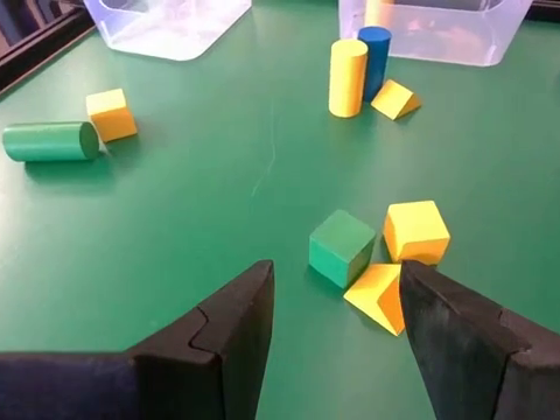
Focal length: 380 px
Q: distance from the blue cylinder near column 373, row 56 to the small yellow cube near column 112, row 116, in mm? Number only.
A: 231
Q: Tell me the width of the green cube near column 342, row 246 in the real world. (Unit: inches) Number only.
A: 1.5
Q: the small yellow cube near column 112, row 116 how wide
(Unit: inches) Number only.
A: 1.3
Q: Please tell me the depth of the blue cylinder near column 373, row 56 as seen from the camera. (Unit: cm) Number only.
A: 32.9
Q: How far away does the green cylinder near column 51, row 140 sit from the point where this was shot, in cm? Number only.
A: 29.8
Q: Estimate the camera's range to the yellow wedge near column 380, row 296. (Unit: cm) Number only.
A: 21.2
